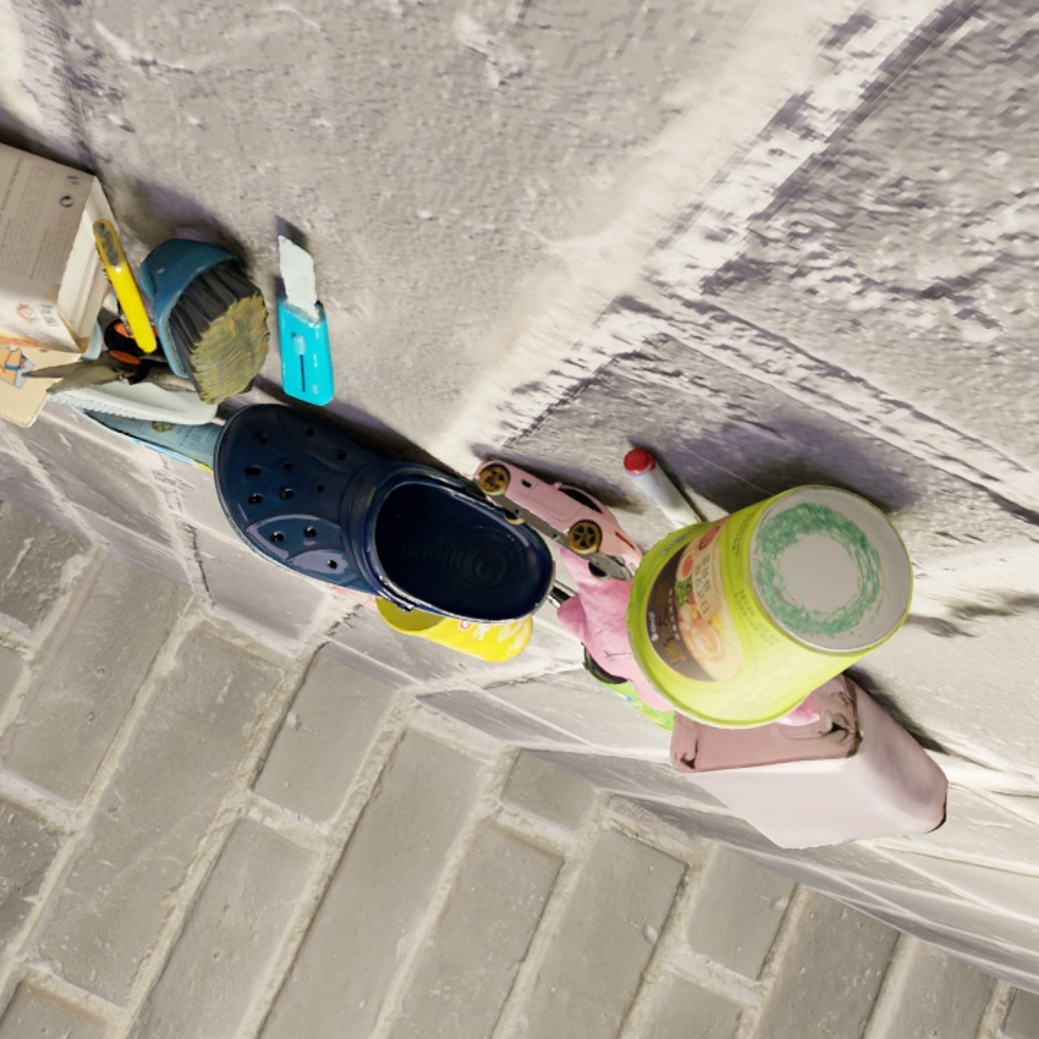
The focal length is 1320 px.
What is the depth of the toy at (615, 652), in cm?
90.3
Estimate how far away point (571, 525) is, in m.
0.785
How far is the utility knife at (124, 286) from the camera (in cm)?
70.9
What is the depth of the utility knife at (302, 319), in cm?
71.2
